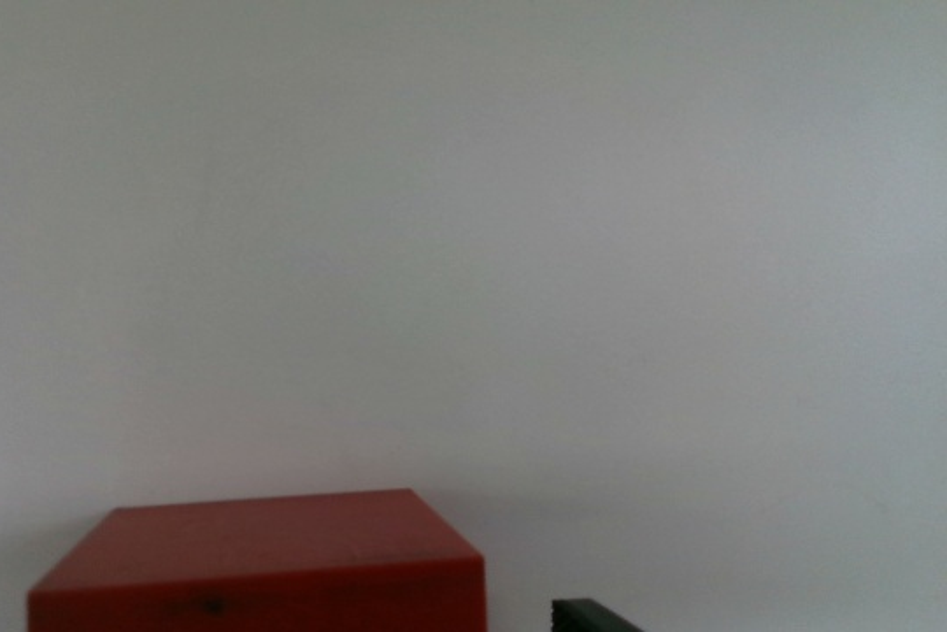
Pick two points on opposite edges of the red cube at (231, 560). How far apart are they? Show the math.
Actual span ≈ 6.0 cm
Edges: (62, 560), (483, 560)
Span in the image = 483 - 62 = 421 px
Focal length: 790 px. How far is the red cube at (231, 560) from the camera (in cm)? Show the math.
Depth = focal length * actual span / span in the image = 790 * 6.0 / 421 = 11.3 cm
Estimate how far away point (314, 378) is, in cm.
13.4
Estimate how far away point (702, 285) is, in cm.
12.9
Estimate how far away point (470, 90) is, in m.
0.127
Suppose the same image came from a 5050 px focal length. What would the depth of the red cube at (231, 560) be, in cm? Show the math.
Depth = focal length * actual span / span in the image = 5050 * 6.0 / 421 = 72.0 cm
